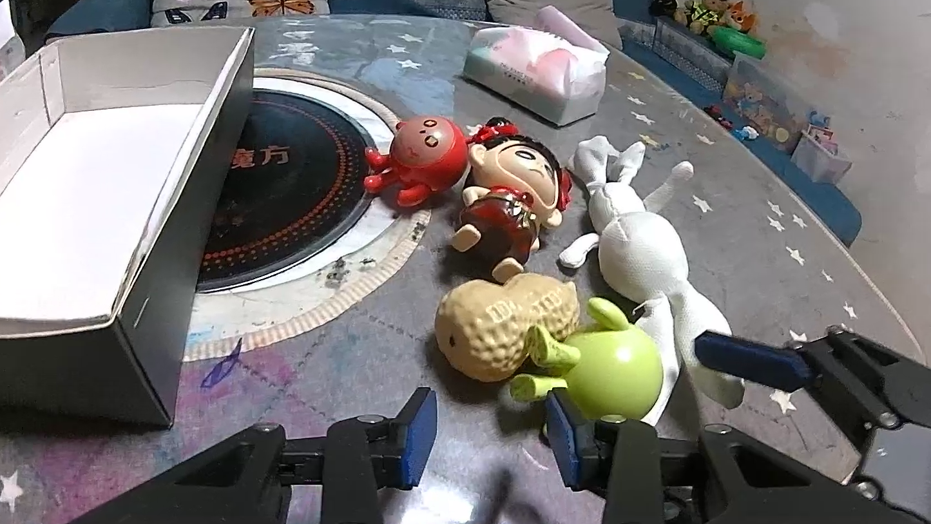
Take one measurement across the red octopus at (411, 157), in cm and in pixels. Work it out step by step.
True size ~ 4.5 cm
Endpoints: (393, 137), (442, 192)
Size in the image = sqrt((442 - 393)**2 + (192 - 137)**2) = 74 px
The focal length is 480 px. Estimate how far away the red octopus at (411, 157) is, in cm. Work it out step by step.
Distance from the camera = focal length * true size / size in the image = 480 * 4.5 / 74 = 29.2 cm
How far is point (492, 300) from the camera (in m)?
0.199
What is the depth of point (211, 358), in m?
0.190
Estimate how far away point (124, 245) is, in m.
0.208
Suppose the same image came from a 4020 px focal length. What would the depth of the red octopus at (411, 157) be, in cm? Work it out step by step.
Distance from the camera = focal length * true size / size in the image = 4020 * 4.5 / 74 = 244.5 cm
